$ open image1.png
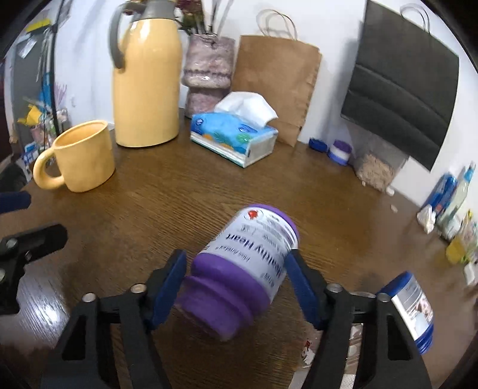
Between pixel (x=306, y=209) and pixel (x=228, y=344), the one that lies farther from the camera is pixel (x=306, y=209).
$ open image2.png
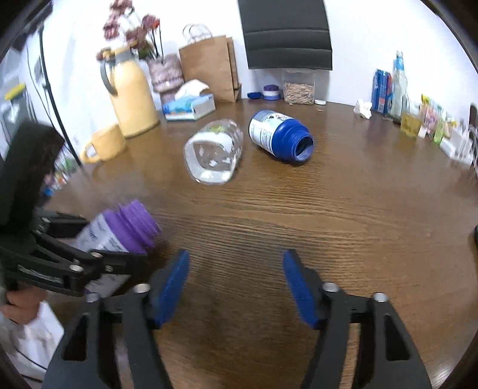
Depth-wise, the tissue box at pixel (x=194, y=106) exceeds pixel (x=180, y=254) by 0.344 meters.
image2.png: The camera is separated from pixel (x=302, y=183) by 0.222 meters.
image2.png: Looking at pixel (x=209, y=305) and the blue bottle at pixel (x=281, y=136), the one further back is the blue bottle at pixel (x=281, y=136).
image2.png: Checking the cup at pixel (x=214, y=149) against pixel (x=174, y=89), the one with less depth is the cup at pixel (x=214, y=149).
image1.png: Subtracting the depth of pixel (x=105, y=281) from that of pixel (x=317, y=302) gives -0.059 meters.
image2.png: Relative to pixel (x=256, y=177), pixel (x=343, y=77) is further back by 0.202 meters.
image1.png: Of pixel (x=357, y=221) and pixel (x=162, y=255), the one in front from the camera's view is pixel (x=162, y=255).
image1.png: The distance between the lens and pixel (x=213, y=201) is 0.227 meters.
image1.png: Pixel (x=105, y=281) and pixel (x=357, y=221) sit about 0.340 meters from each other.
